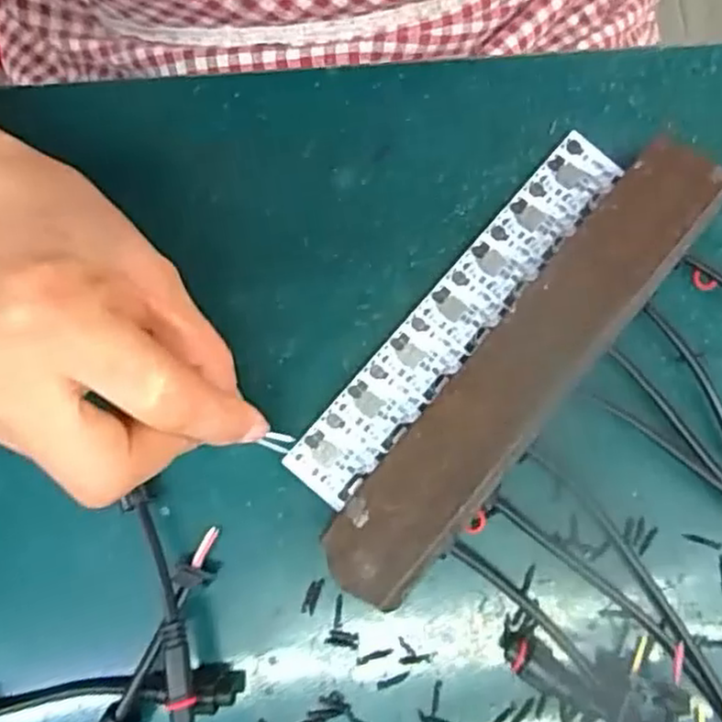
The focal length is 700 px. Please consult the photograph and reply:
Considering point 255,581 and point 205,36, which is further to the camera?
point 205,36

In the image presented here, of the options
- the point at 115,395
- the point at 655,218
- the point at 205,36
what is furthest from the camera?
the point at 205,36

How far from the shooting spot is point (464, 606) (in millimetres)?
260

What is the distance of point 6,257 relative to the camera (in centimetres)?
20.6

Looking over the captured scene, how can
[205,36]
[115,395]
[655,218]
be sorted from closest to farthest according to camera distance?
[115,395]
[655,218]
[205,36]

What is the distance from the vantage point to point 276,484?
0.902 feet

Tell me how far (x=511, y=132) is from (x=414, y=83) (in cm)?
4.6

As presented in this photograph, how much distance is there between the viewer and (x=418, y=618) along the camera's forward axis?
26.2 centimetres

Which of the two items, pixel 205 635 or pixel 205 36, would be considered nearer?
pixel 205 635

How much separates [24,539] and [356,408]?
13.0 centimetres

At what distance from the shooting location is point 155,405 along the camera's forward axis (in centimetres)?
21.3

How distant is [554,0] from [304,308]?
21.7 cm

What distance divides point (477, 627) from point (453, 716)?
3.1 centimetres

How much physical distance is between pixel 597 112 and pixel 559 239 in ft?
0.20

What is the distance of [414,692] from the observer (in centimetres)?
25.9

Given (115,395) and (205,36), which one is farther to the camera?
(205,36)

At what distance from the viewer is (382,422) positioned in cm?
27.0

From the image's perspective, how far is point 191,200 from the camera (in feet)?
0.95

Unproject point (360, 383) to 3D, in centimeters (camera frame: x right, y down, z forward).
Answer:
(0.2, 0.8, 27.1)

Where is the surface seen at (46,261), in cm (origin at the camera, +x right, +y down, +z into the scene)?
(-8.4, -2.8, 20.3)

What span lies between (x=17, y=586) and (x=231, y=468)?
84mm

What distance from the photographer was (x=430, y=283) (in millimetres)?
277

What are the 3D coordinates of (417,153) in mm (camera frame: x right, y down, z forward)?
(25, -87, 287)
